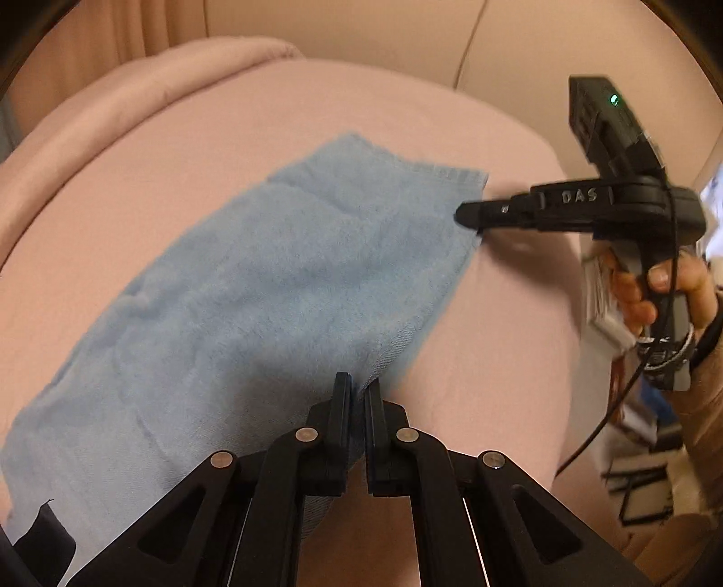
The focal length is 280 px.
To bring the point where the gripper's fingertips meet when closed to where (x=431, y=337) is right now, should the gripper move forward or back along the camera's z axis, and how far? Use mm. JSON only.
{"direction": "forward", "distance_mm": 43}

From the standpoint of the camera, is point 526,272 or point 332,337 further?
point 526,272

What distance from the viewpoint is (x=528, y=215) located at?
17.4 centimetres

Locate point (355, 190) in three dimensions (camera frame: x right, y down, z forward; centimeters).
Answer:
(-0.4, -10.2, 23.4)

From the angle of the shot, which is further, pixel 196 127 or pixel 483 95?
pixel 483 95

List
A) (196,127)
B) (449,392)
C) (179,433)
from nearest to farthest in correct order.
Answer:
(179,433), (449,392), (196,127)

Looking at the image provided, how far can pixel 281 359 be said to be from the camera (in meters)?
0.145

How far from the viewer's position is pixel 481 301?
0.193 meters

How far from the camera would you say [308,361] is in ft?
0.481

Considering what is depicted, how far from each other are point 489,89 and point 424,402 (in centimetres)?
95.5

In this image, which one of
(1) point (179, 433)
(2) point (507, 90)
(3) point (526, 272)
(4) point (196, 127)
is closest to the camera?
(1) point (179, 433)

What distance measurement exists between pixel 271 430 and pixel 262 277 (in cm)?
9.0

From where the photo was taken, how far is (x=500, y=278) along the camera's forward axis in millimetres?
204

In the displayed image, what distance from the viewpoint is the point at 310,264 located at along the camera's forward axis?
171 millimetres

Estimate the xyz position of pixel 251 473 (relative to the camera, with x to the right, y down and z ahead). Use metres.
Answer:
(-0.030, 0.047, 0.063)

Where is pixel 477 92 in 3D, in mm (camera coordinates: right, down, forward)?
(382, -689, 640)

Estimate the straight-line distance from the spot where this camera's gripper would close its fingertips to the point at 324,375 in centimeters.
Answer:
2.3

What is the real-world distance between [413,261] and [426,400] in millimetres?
103

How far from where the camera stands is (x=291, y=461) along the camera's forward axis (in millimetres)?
64

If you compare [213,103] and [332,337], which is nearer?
[332,337]

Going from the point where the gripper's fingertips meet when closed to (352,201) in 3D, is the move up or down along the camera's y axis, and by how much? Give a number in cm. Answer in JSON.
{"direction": "up", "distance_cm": 12.4}

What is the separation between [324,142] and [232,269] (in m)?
0.189

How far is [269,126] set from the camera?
276mm

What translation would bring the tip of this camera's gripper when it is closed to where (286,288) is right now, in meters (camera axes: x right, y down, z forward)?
(-0.044, -0.045, 0.034)

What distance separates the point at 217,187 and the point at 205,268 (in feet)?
0.344

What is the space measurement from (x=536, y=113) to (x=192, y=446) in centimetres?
107.4

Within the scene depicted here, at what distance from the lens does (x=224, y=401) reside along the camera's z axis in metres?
0.132
